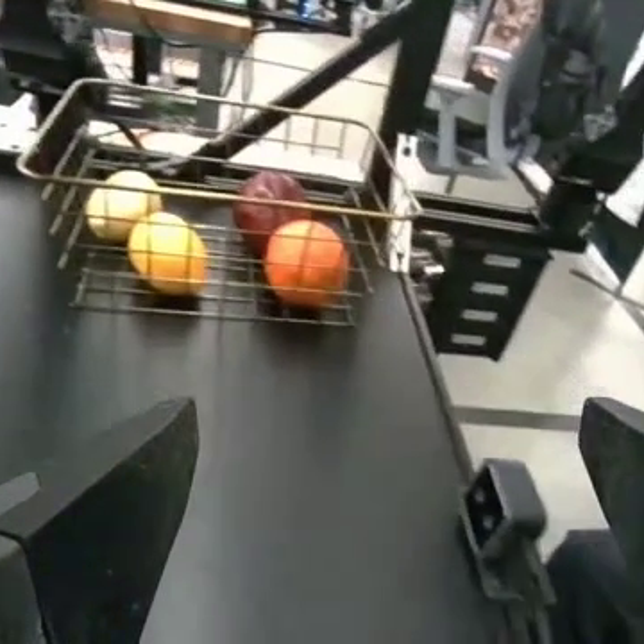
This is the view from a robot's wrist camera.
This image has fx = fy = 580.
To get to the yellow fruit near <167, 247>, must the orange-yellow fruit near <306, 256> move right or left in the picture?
left
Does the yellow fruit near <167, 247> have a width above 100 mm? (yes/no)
no
